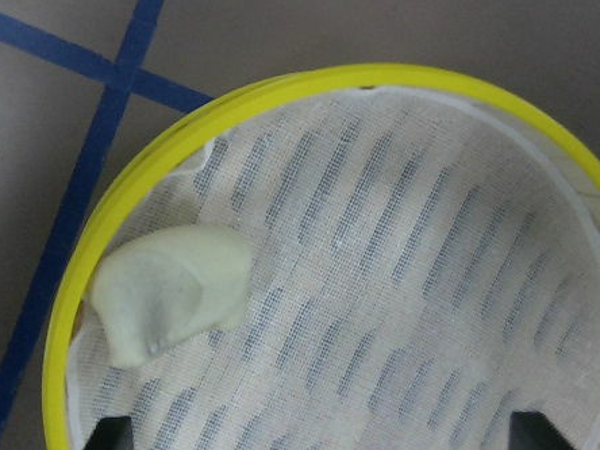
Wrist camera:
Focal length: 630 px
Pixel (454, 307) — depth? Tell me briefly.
The range from the camera to pixel (454, 307) is 26 cm.
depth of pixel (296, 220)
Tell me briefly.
Pixel (296, 220) appears at a camera distance of 24 cm.
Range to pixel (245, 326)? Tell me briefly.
Pixel (245, 326) lies at roughly 25 cm from the camera.
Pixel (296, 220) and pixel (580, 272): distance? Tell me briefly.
The direct distance between pixel (296, 220) and pixel (580, 272) works out to 12 cm.
